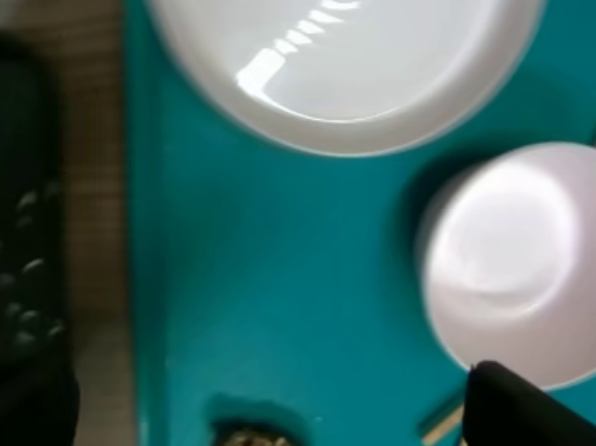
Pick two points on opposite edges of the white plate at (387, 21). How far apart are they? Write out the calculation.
Physical span ≈ 17.8 cm
Edge pixels: (157, 21), (536, 21)
Span in the image = 536 - 157 = 379 px
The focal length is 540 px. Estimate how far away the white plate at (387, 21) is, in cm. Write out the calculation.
Distance from the camera = focal length × physical span / span in the image = 540 × 17.8 / 379 = 25.4 cm
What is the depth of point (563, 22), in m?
0.285
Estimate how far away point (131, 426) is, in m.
0.287
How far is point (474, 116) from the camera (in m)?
0.285
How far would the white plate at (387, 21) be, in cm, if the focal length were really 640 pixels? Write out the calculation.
Distance from the camera = focal length × physical span / span in the image = 640 × 17.8 / 379 = 30.1 cm
